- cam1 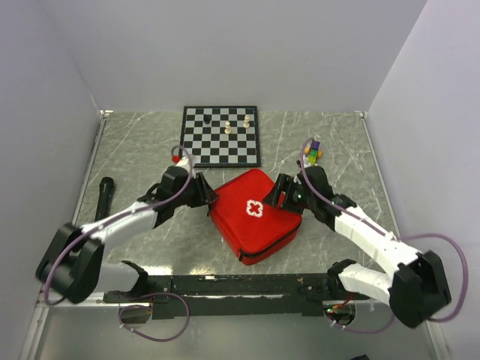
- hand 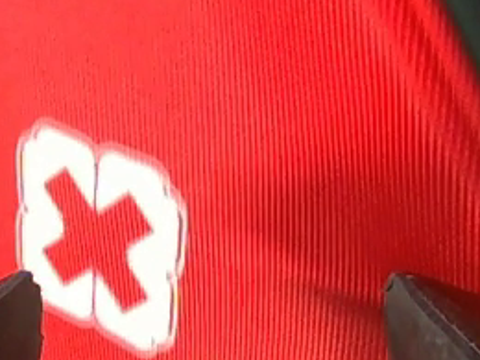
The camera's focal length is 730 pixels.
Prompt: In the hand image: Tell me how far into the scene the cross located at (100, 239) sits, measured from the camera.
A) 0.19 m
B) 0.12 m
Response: A

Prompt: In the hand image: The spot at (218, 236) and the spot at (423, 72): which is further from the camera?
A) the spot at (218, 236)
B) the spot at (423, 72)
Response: A

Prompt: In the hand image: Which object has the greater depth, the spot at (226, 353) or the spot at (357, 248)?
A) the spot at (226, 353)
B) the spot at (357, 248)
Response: A

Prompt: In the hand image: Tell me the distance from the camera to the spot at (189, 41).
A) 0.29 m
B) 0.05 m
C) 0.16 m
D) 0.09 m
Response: C

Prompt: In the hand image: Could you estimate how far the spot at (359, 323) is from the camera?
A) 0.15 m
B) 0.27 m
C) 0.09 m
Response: A

